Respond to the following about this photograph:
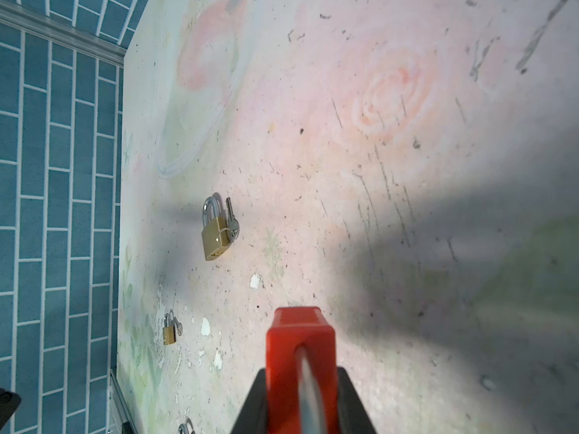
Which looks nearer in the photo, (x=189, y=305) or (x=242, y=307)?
(x=242, y=307)

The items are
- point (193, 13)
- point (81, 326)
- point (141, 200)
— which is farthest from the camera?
point (81, 326)

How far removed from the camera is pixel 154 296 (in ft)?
1.303

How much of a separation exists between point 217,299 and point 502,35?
0.800 feet

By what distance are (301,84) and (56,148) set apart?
2.263 feet

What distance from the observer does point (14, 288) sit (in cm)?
55.8

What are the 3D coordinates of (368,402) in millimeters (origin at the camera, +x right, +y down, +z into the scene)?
(38, 83, 119)

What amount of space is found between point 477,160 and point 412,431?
105 mm

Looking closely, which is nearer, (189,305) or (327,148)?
(327,148)

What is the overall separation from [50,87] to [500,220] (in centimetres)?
83.6

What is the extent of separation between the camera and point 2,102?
0.563m

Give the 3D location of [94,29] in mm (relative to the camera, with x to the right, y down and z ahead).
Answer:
(-432, -389, 622)

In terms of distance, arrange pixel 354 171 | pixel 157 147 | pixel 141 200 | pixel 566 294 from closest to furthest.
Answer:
pixel 566 294
pixel 354 171
pixel 157 147
pixel 141 200

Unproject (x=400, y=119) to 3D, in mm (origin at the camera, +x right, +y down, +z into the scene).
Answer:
(50, -40, 116)

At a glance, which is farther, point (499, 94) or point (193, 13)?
point (193, 13)

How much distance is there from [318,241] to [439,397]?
0.085 meters

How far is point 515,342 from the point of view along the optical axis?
81 mm

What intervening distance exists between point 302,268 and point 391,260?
0.192 feet

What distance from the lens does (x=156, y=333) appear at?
0.382 m

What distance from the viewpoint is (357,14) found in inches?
5.44

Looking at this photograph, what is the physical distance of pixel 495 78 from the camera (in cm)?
9.1

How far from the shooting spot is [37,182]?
0.589 meters

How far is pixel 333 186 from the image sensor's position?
14.3 centimetres
